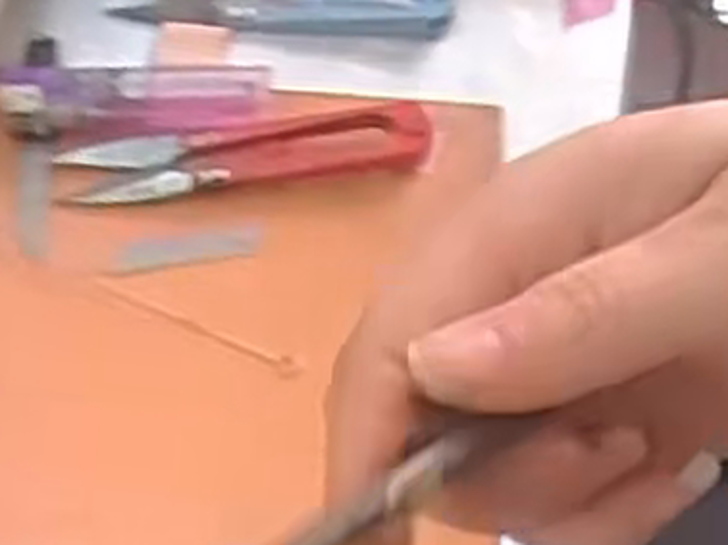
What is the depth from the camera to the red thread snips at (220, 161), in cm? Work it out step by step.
Edge pixels: (57, 164), (429, 115)
Real size parallel to the image plane ≈ 10.4 cm
Size in pixels = sqrt((429 - 57)^2 + (164 - 115)^2) = 375 px
Focal length ≈ 1520 px
Depth = focal length * real size / size in pixels = 1520 * 10.4 / 375 = 42.2 cm
